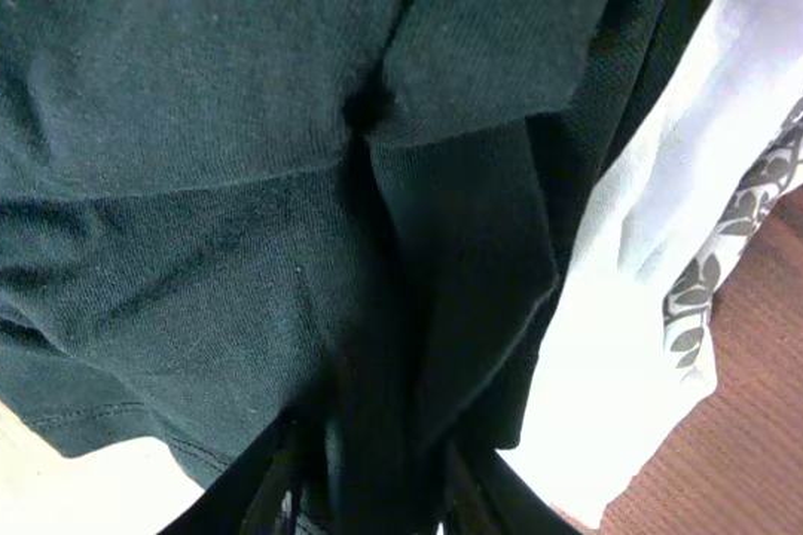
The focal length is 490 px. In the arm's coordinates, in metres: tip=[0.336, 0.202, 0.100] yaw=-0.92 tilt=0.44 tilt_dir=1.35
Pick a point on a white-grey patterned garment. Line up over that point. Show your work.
White-grey patterned garment: pixel (690, 315)
Spot straight below the gripper: (357, 439)
Gap right in the picture ≈ 0.076 m
Gap up in the picture ≈ 0.017 m
Picture right, in the arm's axes = (cos(yaw), sin(yaw)) = (cos(-0.92), sin(-0.92)) = (0.606, -0.796)
Picture up, in the arm's axes = (-sin(yaw), cos(yaw)) = (0.796, 0.606)
Move = gap right × picture right + gap up × picture up = 0.076 × (0.606, -0.796) + 0.017 × (0.796, 0.606) = (0.060, -0.050) m
Goal = tip + move = (0.336, 0.202) + (0.060, -0.050) = (0.396, 0.152) m
Length of the move = √(0.060² + (-0.050)²) = 0.078 m
Lined up to begin with (within 0.02 m)? 0.078 ≥ 0.02, so no
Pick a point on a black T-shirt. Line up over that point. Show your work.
Black T-shirt: pixel (180, 223)
Spot straight below the gripper: (357, 439)
Gap right in the picture ≈ -0.027 m
Gap up in the picture ≈ 0.042 m
Picture right, in the arm's axes = (cos(yaw), sin(yaw)) = (cos(-0.92), sin(-0.92)) = (0.606, -0.796)
Picture up, in the arm's axes = (-sin(yaw), cos(yaw)) = (0.796, 0.606)
Move = gap right × picture right + gap up × picture up = -0.027 × (0.606, -0.796) + 0.042 × (0.796, 0.606) = (0.017, 0.047) m
Goal = tip + move = (0.336, 0.202) + (0.017, 0.047) = (0.353, 0.249) m
Length of the move = √(0.017² + 0.047²) = 0.050 m
Lined up to begin with (within 0.02 m)? 0.050 ≥ 0.02, so no
